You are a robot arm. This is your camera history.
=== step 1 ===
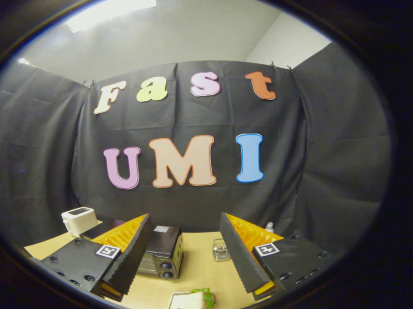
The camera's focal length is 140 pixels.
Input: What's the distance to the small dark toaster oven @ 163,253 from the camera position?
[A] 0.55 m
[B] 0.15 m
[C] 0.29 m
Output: C
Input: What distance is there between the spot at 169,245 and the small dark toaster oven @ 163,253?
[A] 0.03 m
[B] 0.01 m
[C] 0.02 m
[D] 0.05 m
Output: D
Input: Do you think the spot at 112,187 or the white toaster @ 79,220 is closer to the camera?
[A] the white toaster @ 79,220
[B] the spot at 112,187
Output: A
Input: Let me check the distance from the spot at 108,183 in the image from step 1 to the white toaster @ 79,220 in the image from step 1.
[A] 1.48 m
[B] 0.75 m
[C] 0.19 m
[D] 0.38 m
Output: D
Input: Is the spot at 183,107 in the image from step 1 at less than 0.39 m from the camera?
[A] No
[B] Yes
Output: A
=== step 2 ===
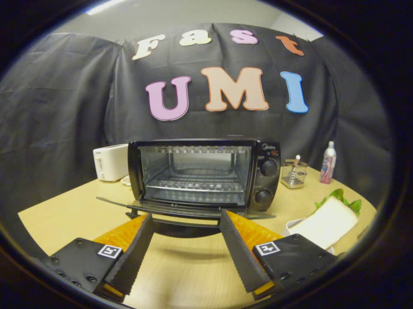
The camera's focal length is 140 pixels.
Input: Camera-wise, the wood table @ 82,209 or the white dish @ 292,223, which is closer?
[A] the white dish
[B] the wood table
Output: A
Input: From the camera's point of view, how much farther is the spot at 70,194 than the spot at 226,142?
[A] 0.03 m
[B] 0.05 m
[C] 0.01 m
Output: B
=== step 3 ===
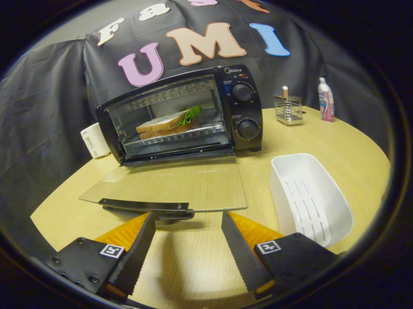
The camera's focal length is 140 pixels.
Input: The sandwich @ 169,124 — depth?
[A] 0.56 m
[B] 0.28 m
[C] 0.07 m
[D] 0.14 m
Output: B
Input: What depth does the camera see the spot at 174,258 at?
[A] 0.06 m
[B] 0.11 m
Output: B
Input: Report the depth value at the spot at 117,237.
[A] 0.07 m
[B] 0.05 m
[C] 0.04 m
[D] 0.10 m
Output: A
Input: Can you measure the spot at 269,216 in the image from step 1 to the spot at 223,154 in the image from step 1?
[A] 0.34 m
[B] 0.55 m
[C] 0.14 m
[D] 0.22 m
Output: B
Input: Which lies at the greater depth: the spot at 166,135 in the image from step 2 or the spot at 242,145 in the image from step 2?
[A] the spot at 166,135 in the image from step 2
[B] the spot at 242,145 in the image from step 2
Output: A
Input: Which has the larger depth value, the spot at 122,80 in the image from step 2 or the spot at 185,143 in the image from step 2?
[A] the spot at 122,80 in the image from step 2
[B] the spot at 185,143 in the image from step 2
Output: A
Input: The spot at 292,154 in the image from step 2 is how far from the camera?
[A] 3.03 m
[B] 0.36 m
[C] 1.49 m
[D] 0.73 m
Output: D
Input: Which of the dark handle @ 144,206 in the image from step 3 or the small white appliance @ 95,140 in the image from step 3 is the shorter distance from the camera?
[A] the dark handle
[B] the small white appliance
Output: A
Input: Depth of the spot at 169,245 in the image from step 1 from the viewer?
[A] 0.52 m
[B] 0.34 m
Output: B
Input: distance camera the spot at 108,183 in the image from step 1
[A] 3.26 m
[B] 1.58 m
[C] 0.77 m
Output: C
